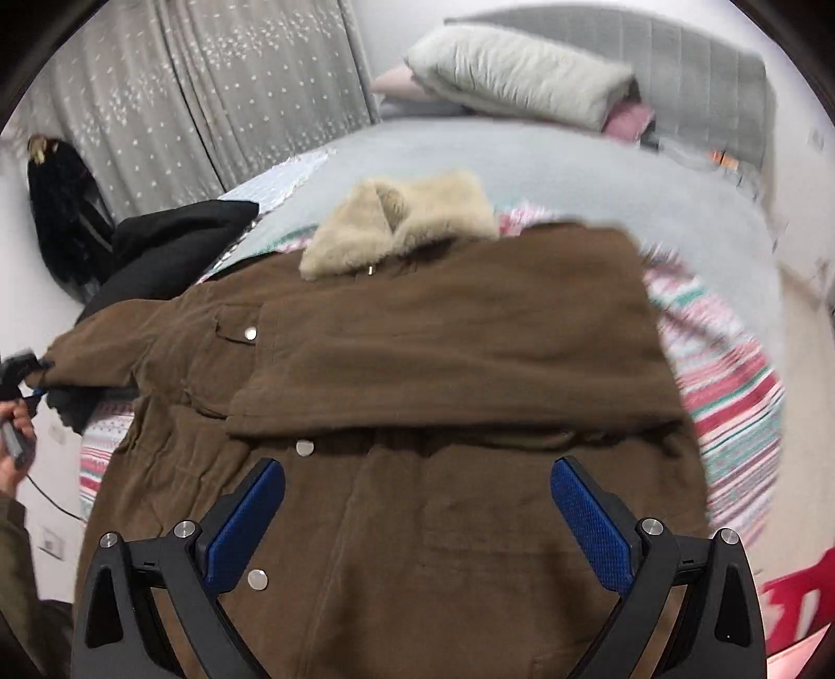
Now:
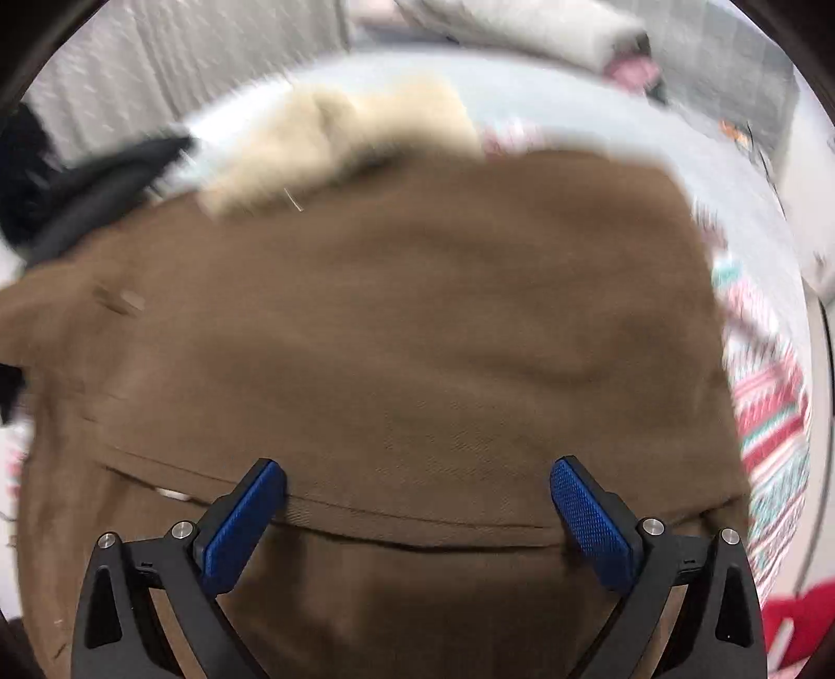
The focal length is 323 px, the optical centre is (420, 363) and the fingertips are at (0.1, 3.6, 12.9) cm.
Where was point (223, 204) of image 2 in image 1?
[316, 268]
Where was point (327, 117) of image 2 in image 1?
[386, 204]
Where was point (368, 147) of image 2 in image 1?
[422, 231]
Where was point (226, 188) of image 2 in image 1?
[318, 257]
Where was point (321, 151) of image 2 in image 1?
[384, 229]
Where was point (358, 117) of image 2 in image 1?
[411, 207]
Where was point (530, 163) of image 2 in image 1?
[528, 237]
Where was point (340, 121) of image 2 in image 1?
[396, 208]
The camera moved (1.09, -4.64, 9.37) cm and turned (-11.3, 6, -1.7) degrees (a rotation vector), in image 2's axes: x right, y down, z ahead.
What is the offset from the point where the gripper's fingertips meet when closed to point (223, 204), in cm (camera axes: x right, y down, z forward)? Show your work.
In image 1: (316, 268)
Lens distortion: too large to triangulate
Estimated depth ≈ 19.5 cm
Right of the camera ≈ -15.4 cm
Down from the camera ≈ -12.5 cm
Offset = (right, down, depth) - fingertips = (-15.4, -12.5, 19.5) - (0.1, 3.6, 12.9) = (-15.5, -16.1, 6.6) cm
Would closing now pinch that exact spot? no
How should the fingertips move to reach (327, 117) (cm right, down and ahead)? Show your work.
In image 1: (386, 204)
Lens distortion: too large to triangulate
Estimated depth ≈ 19.2 cm
Right of the camera ≈ -7.3 cm
Down from the camera ≈ -19.5 cm
Offset = (right, down, depth) - fingertips = (-7.3, -19.5, 19.2) - (0.1, 3.6, 12.9) = (-7.4, -23.1, 6.3) cm
Would closing now pinch that exact spot? no
